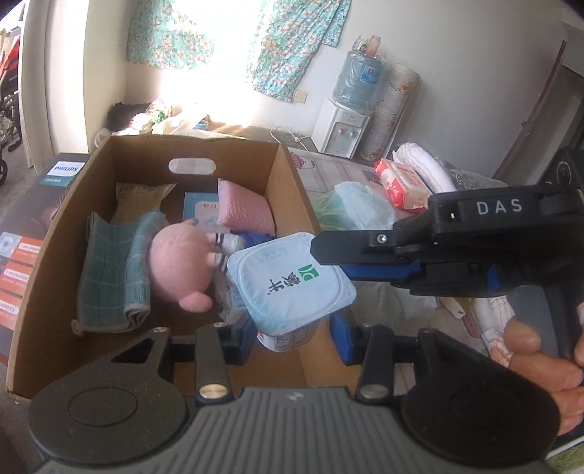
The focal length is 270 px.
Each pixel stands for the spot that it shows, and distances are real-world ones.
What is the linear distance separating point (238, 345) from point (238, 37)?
182.8 centimetres

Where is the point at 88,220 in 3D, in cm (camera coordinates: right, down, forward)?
(-24.6, -3.3, 25.5)

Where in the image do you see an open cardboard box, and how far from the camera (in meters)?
[285,171], 0.381 meters

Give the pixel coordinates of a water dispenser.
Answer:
(343,128)

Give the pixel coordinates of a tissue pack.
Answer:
[402,182]

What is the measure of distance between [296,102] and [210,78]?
619 mm

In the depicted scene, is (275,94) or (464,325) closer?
(464,325)

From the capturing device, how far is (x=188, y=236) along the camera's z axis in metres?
0.275

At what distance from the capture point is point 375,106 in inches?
65.07

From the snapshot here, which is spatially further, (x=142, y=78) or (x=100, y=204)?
(x=142, y=78)

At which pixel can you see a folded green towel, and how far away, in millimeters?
(110, 270), 259 millimeters

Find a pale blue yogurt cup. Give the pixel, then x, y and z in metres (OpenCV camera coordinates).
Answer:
(292, 281), at (-0.002, 0.017, 0.142)

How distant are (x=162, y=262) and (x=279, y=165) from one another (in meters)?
0.233

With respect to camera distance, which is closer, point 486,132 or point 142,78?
point 142,78

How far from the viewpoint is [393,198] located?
0.590 metres

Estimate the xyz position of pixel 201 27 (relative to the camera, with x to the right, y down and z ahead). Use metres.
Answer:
(-0.572, -1.336, 1.175)

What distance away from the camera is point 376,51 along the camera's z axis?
131.1cm

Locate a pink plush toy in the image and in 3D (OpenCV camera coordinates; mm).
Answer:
(175, 263), at (-121, 15, 257)

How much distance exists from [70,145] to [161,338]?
5.414ft

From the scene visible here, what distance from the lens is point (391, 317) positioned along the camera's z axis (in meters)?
0.304

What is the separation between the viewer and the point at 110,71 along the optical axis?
1065 mm

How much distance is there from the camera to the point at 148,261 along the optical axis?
9.92 inches

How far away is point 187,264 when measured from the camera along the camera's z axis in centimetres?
26.0
